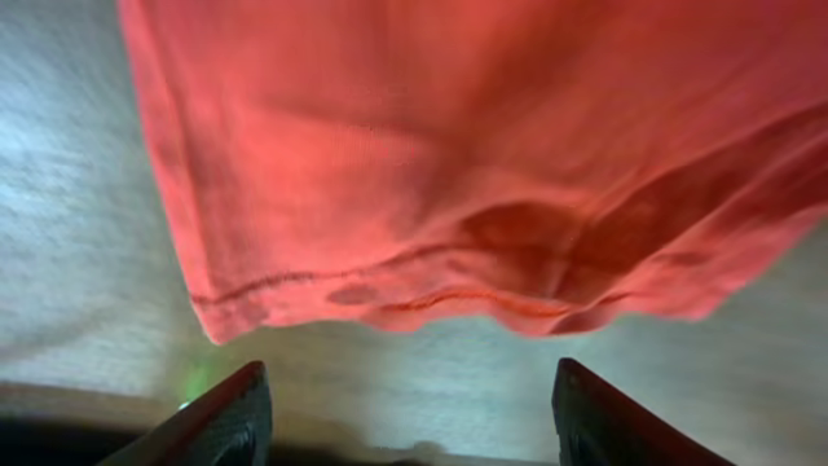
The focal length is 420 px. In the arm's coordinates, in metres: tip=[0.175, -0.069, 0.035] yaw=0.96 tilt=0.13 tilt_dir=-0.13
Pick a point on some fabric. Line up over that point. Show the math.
Fabric: pixel (538, 163)
Where the gripper would land: (404, 265)
Error right in the picture ~ 0.038 m
Error up in the picture ~ 0.034 m
Picture right, in the arm's axes = (cos(yaw), sin(yaw)) = (cos(0.96), sin(0.96)) = (0.574, 0.819)
Picture up, in the arm's axes = (-sin(yaw), cos(yaw)) = (-0.819, 0.574)
Move = error right * picture right + error up * picture up = 0.038 * (0.574, 0.819) + 0.034 * (-0.819, 0.574) = (-0.006, 0.051) m
Target = tip + move = (0.175, -0.069) + (-0.006, 0.051) = (0.169, -0.018) m
Distance to move = sqrt((-0.006)**2 + 0.051**2) = 0.051 m
Already lined up (within 0.02 m)? 0.051 >= 0.02, so no
